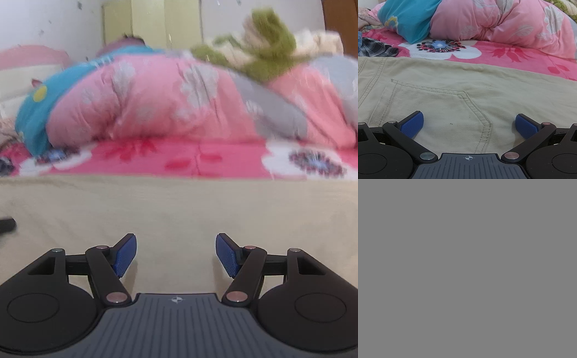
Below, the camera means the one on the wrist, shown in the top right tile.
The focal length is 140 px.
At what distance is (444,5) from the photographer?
355 millimetres

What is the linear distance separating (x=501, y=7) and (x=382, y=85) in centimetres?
40.3

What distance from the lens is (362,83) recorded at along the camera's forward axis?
163 millimetres

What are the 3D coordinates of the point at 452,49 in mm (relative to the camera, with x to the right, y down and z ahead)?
(-42, -108, 378)

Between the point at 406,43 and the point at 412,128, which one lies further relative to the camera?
the point at 406,43

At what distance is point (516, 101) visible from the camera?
183mm

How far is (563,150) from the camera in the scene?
0.059 metres

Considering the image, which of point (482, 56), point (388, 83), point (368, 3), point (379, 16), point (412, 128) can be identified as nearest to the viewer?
point (412, 128)

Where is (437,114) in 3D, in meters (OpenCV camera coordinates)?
(-0.034, 0.028, 0.157)

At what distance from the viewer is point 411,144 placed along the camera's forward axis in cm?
7.2

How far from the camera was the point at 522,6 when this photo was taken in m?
0.369

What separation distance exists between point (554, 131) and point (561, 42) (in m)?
0.486

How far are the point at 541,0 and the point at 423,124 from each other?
0.555 metres

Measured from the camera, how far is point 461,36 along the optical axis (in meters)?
0.409

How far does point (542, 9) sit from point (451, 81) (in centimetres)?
42.8

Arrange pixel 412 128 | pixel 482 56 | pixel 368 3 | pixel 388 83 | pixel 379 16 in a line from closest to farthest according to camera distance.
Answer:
pixel 412 128 → pixel 388 83 → pixel 482 56 → pixel 379 16 → pixel 368 3

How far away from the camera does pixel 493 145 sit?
13.2cm

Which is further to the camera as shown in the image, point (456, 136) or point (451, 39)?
point (451, 39)

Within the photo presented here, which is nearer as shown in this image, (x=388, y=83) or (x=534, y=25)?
(x=388, y=83)

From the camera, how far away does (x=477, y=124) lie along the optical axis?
0.151 metres

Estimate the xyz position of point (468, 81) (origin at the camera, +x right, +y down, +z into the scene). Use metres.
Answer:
(0.001, -0.011, 0.209)

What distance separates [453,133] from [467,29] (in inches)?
13.21

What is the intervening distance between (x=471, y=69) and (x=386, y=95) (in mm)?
143
